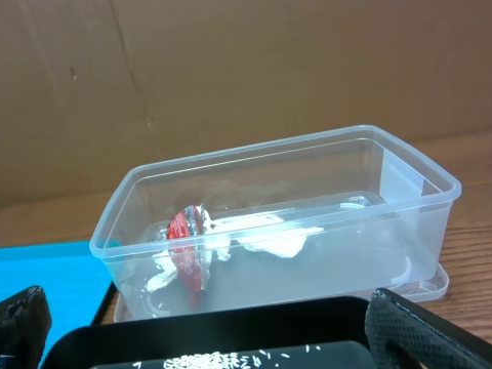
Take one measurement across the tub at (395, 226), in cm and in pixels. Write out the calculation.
Physical size ≈ 30.2 cm
Edges: (94, 233), (450, 209)
Size in pixels = √((450 - 94)² + (233 - 209)²) = 357 px
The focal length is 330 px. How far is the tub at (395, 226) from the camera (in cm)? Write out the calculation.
Depth = focal length × physical size / size in pixels = 330 × 30.2 / 357 = 27.9 cm
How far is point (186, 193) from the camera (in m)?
0.451
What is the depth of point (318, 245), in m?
0.273
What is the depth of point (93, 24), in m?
0.530
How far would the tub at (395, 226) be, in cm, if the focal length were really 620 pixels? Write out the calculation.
Depth = focal length × physical size / size in pixels = 620 × 30.2 / 357 = 52.4 cm
